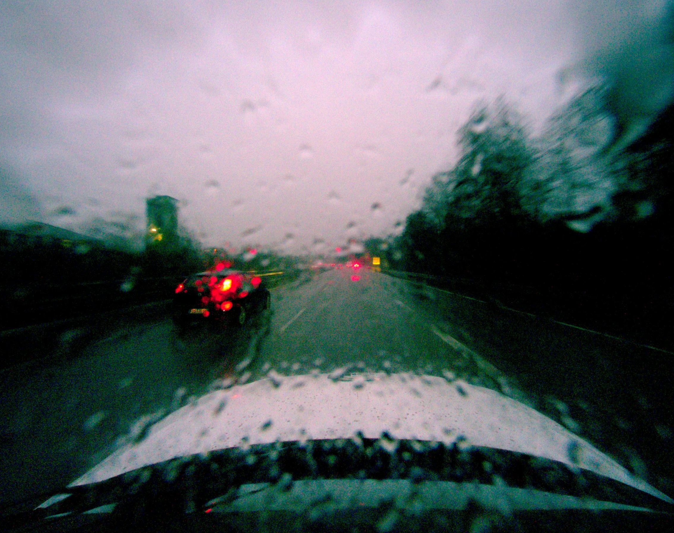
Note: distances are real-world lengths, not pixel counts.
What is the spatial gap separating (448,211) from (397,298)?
13.9 meters

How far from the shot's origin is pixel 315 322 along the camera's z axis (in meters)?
7.96

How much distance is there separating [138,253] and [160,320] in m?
27.4

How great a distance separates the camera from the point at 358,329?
6.93 m

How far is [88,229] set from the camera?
25912 millimetres

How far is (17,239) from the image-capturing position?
782 inches

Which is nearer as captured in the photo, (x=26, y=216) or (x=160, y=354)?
(x=160, y=354)

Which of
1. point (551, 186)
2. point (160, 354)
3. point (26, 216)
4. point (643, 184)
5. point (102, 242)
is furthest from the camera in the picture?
point (102, 242)

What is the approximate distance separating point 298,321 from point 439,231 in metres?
23.7

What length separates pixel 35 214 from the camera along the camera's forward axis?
830 inches

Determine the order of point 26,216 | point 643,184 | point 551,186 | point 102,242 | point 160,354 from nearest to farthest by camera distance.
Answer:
point 160,354, point 643,184, point 551,186, point 26,216, point 102,242

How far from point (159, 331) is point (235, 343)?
1.37 metres

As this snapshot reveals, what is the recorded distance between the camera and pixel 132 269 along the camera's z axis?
2751 cm

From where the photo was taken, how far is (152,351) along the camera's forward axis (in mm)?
5453

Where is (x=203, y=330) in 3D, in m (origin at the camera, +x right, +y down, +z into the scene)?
(-2.60, 1.25, 5.76)

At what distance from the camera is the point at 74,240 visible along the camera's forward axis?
25.3 m

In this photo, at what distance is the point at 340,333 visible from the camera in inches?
257

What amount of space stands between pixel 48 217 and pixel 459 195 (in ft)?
97.9

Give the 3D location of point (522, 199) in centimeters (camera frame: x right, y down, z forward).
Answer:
(1187, -422, 1779)

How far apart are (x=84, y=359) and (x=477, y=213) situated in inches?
886

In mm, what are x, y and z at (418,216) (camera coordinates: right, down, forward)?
(11929, -7086, 40852)

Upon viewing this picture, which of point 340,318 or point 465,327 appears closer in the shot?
point 465,327

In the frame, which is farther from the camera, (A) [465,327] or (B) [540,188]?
(B) [540,188]
